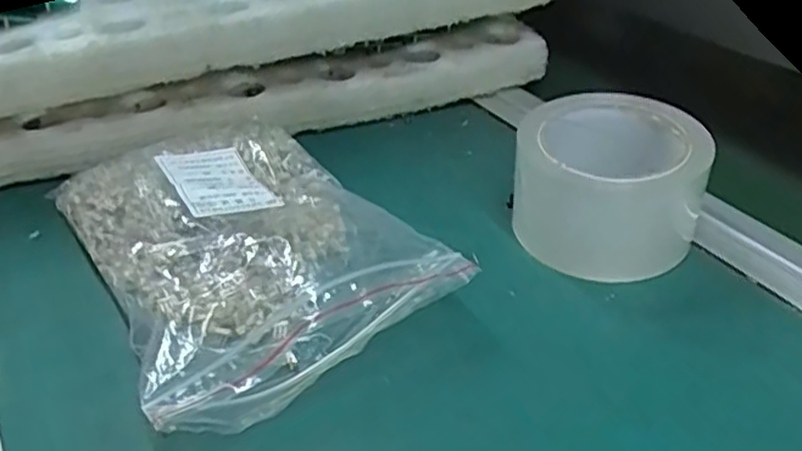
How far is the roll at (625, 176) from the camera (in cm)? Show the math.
Edge pixels: (512, 189), (706, 189)
Real span ≈ 11.3 cm
Apparent span = 706 − 512 = 194 px
Focal length ≈ 700 px
Distance = focal length × real span ÷ apparent span = 700 × 11.3 ÷ 194 = 40.8 cm
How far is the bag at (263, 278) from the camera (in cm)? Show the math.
Edge pixels: (143, 414), (478, 266)
Real span ≈ 20.7 cm
Apparent span = √((478 − 143)² + (414 − 266)²) = 366 px
Distance = focal length × real span ÷ apparent span = 700 × 20.7 ÷ 366 = 39.6 cm
